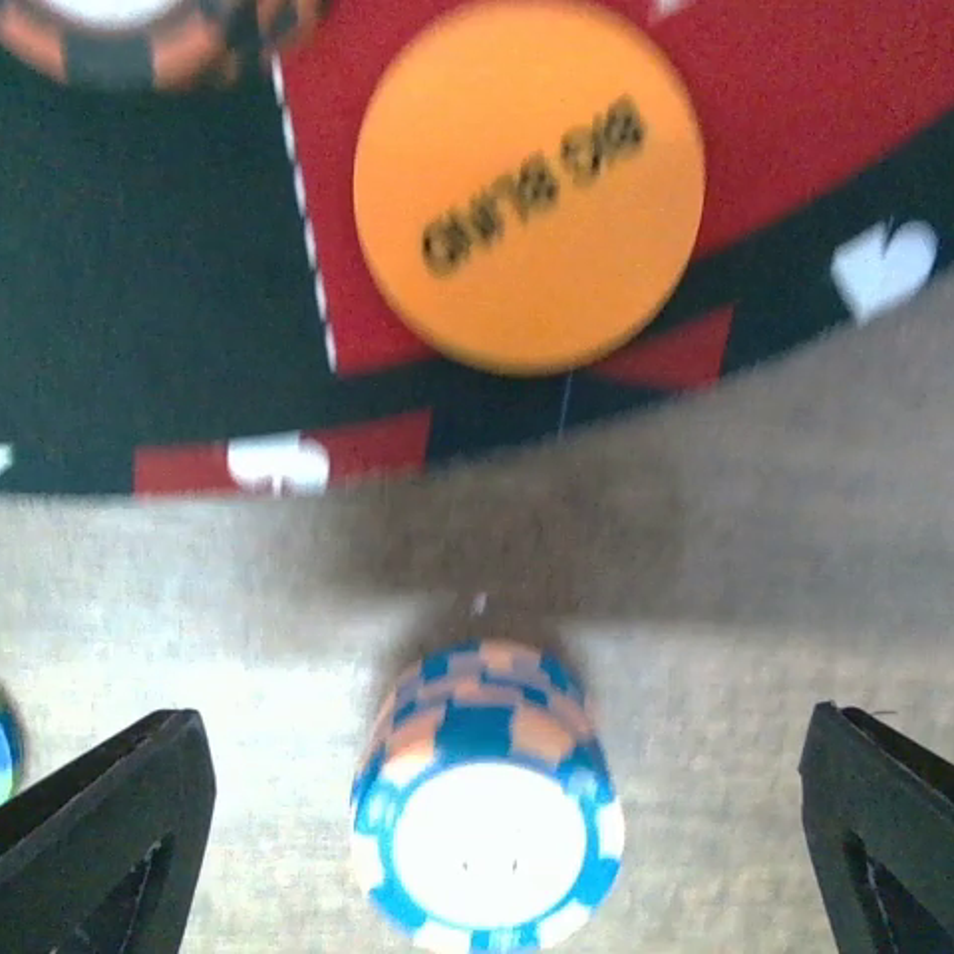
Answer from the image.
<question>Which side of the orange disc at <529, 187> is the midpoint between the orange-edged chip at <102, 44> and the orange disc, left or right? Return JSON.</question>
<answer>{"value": "left"}</answer>
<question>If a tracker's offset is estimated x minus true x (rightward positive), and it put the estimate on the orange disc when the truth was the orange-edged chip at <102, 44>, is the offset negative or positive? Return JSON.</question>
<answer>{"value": "positive"}</answer>
